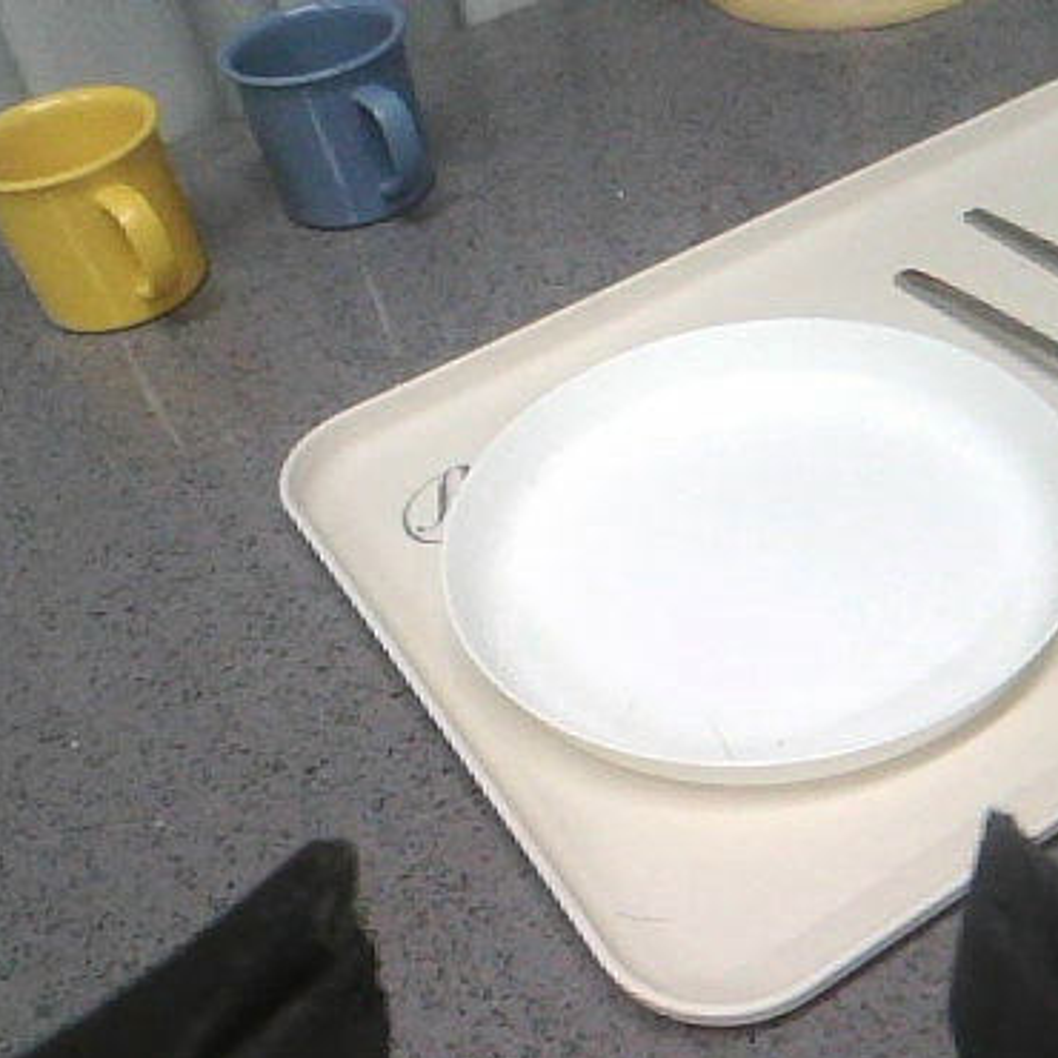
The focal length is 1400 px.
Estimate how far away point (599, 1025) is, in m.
0.315
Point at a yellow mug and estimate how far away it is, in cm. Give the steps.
Pixel: (70, 172)
Endpoints: (42, 99), (117, 327)
Apparent size = √((117 − 42)² + (327 − 99)²) = 240 px
Real size ≈ 9.1 cm
Distance from the camera = focal length × real size / apparent size = 1400 × 9.1 / 240 = 53.1 cm
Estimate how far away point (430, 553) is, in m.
0.431
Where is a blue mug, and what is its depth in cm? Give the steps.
Pixel: (318, 72)
Endpoints: (254, 128), (417, 100)
Apparent size = √((417 − 254)² + (128 − 100)²) = 165 px
Real size ≈ 6.8 cm
Distance from the camera = focal length × real size / apparent size = 1400 × 6.8 / 165 = 57.7 cm
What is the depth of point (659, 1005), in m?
0.306
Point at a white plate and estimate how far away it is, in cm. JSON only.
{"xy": [764, 550], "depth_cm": 40.8}
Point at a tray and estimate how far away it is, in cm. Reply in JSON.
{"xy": [724, 902], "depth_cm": 33.1}
